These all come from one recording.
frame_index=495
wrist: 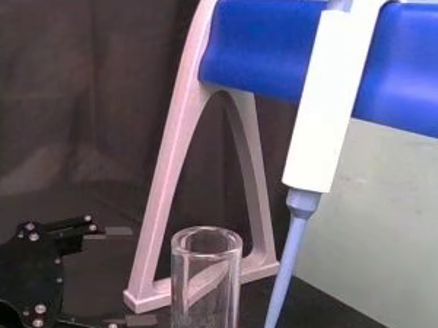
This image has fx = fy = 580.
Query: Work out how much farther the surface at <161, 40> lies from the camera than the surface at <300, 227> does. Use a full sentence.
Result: From the camera, the surface at <161, 40> is more distant than the surface at <300, 227> by 46.6 cm.
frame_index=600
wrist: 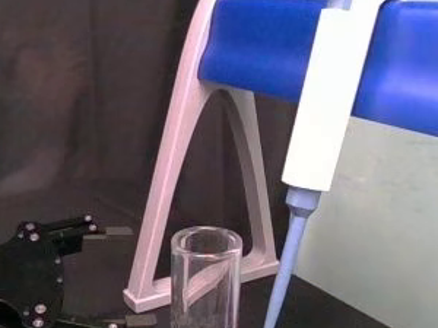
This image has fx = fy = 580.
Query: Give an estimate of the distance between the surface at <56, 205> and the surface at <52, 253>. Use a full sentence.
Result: The distance from the surface at <56, 205> to the surface at <52, 253> is 40.8 cm.
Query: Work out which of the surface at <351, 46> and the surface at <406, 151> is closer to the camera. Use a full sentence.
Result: In the comparison between the surface at <351, 46> and the surface at <406, 151>, the closer to the camera is the surface at <351, 46>.
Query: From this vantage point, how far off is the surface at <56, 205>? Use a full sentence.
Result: The picture puts the surface at <56, 205> at a depth of 74.5 cm.
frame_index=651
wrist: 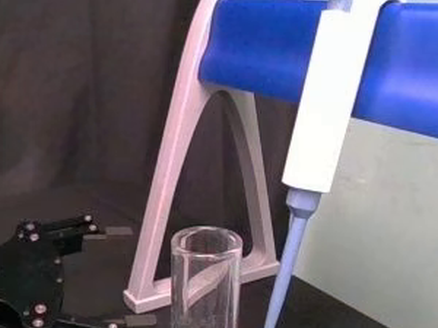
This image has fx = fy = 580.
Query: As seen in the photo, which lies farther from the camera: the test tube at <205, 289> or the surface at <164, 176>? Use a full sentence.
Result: For the test tube at <205, 289> versus the surface at <164, 176>, the deeper object is the surface at <164, 176>.
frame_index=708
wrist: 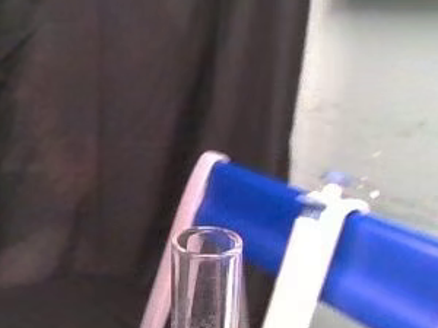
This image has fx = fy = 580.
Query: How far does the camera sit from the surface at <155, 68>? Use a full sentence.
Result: From the lens, the surface at <155, 68> is about 85.4 cm away.
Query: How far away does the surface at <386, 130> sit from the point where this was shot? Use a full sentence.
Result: Relative to the camera, the surface at <386, 130> sits at a depth of 85.0 cm.
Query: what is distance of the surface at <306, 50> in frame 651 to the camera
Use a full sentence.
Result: Measured from the camera, the surface at <306, 50> in frame 651 is 38.5 cm away.
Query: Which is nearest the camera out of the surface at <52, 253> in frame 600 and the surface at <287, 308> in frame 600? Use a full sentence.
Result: Of the two, the surface at <52, 253> in frame 600 and the surface at <287, 308> in frame 600, the one nearest the camera is the surface at <52, 253> in frame 600.
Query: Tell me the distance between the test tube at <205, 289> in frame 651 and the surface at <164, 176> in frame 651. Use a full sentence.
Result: A string stretched from the test tube at <205, 289> in frame 651 to the surface at <164, 176> in frame 651 would measure 36.8 cm.
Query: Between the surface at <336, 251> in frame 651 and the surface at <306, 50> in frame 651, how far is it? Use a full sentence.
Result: distance from the surface at <306, 50> in frame 651 to the surface at <336, 251> in frame 651 is roughly 63.9 cm
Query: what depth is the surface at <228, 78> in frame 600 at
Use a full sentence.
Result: The depth of the surface at <228, 78> in frame 600 is 45.1 cm.
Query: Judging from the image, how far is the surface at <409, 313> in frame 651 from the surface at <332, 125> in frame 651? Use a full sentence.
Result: The distance separating the surface at <409, 313> in frame 651 and the surface at <332, 125> in frame 651 is roughly 63.8 cm.
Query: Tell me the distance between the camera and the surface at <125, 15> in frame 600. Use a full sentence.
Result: The camera is separated from the surface at <125, 15> in frame 600 by 78.6 cm.
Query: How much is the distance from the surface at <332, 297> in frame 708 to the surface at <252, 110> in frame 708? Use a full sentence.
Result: The vector from the surface at <332, 297> in frame 708 to the surface at <252, 110> in frame 708 has a length of 52.7 cm.
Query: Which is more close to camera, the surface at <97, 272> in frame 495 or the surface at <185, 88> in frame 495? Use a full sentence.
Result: Measured from the camera, the closer of the surface at <97, 272> in frame 495 and the surface at <185, 88> in frame 495 is the surface at <185, 88> in frame 495.
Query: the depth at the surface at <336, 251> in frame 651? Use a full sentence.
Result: The z-distance from the camera to the surface at <336, 251> in frame 651 is 97.0 cm.
